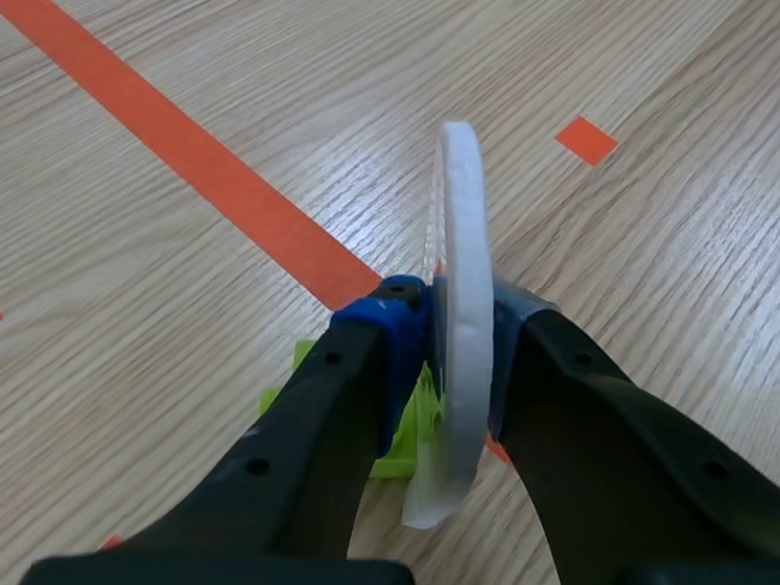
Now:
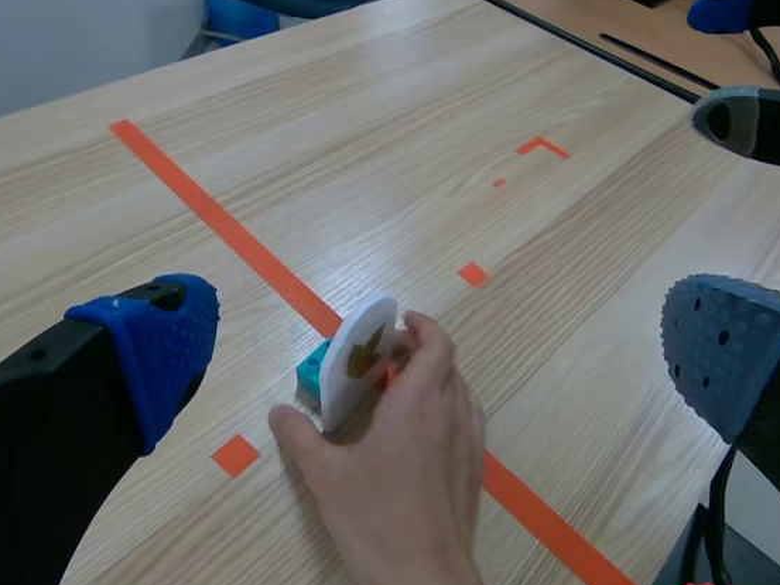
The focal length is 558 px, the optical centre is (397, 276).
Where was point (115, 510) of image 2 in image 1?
out of view
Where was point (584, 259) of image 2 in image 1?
[779, 101]
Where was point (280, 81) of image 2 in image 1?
out of view
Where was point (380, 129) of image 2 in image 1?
out of view
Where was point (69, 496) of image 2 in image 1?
on the gripper
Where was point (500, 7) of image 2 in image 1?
out of view
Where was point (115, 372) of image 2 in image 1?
on the gripper
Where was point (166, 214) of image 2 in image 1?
out of view
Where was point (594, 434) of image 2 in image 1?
out of view
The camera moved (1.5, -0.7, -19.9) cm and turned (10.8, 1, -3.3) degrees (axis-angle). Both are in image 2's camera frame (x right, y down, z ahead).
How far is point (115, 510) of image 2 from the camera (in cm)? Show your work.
Same point in image 1: out of view, so can't triangulate
Estimated depth ≈ 28.4 cm
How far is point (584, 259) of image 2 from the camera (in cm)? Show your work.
Same point in image 1: (779, 101)
Lens distortion: small
With the camera's turn undone = (779, 101) rotated by (-10.8, -1, 3.3) degrees = (758, 233)
Disparity in x = 758 - 584 = 174 px
Pixels from centre = 758 - 397 = 361 px
Depth = (focal length · move right - pixels from centre · move ahead) / disparity = (558 · 1.5 - 361 · (-19.9)) / 174 = (837 - (-7183.9)) / 174 = 8020.9 / 174 = 46.1 cm
